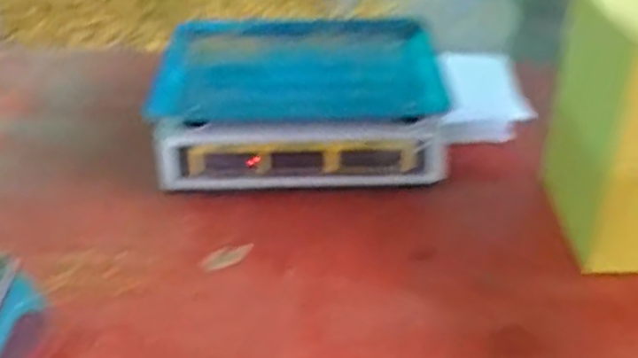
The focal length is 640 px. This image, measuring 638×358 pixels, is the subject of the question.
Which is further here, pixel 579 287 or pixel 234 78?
pixel 234 78

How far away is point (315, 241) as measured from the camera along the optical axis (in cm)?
67.0

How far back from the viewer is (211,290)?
0.62 meters

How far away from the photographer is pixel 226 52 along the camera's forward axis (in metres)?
0.78

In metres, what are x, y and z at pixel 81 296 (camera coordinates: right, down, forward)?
(-0.229, 0.114, 0.619)

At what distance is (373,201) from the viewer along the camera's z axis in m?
0.72

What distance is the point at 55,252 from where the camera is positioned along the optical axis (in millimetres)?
659

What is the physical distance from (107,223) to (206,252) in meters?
0.13

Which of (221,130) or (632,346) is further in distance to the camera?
(221,130)

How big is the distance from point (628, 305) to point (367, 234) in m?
0.26

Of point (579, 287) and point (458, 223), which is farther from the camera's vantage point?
point (458, 223)

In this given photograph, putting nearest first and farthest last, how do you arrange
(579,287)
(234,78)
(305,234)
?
(579,287) → (305,234) → (234,78)

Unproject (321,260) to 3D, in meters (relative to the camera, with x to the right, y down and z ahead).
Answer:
(0.002, 0.083, 0.649)

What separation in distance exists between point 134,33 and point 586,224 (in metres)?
2.51

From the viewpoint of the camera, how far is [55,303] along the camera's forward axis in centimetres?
61.1

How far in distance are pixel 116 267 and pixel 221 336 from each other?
0.15 metres

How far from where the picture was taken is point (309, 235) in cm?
67.7

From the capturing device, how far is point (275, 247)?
0.67 metres

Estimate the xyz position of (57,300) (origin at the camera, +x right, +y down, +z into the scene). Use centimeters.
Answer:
(-25.1, 11.7, 61.4)

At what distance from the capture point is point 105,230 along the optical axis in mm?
693

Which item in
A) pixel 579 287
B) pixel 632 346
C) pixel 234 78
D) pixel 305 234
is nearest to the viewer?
pixel 632 346

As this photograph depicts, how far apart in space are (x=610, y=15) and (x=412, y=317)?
334 millimetres

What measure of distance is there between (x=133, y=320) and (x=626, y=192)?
473 millimetres
